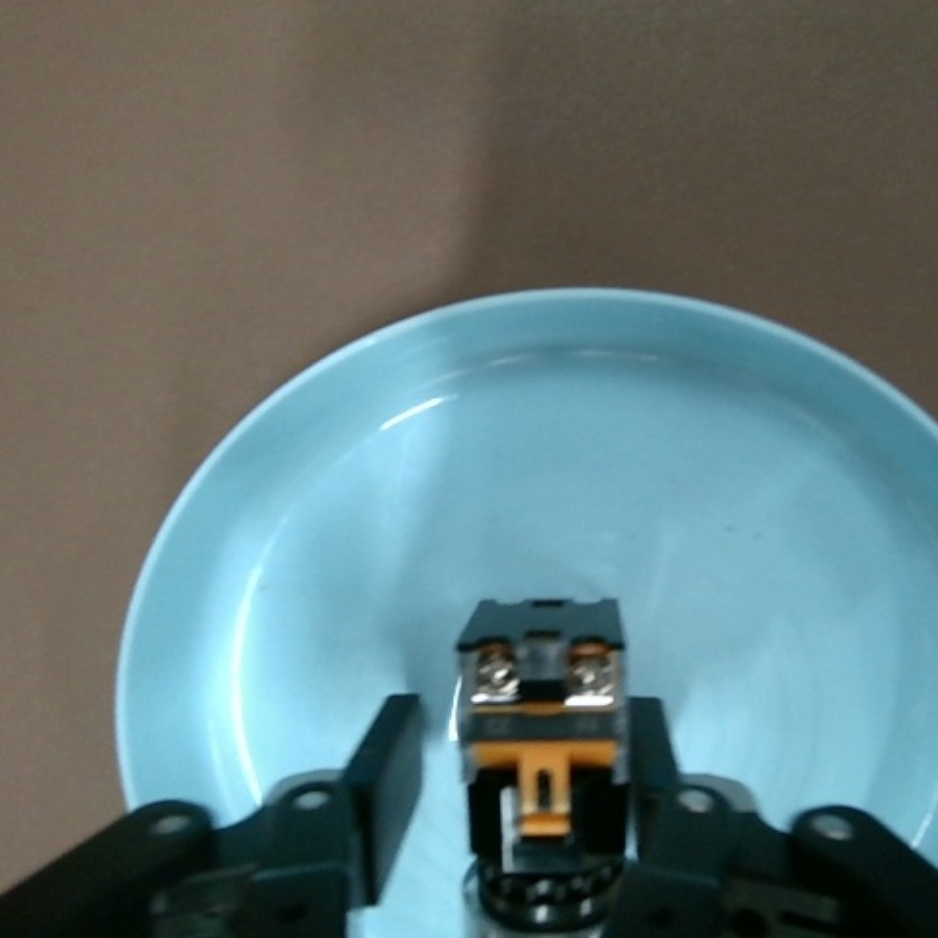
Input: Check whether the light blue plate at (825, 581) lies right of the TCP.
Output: Yes
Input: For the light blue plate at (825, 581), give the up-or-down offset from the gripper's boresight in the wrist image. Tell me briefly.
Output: 1.7 inches up.
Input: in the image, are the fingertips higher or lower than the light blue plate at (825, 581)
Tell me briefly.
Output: In the image, the fingertips appear lower than the light blue plate at (825, 581).
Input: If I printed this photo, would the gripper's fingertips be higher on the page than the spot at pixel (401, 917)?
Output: Yes.
